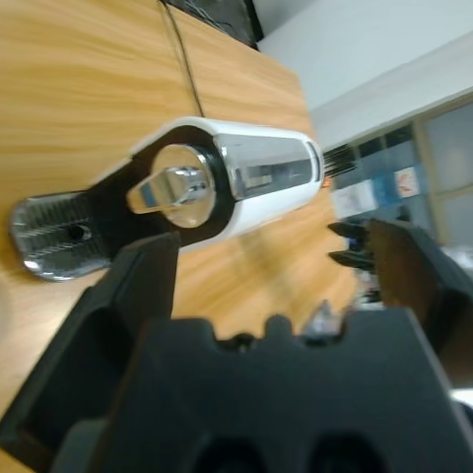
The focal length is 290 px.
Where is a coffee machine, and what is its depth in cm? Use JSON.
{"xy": [206, 179], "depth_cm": 21.8}
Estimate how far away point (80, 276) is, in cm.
29.1
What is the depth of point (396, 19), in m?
1.67
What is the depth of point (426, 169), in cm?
193.2
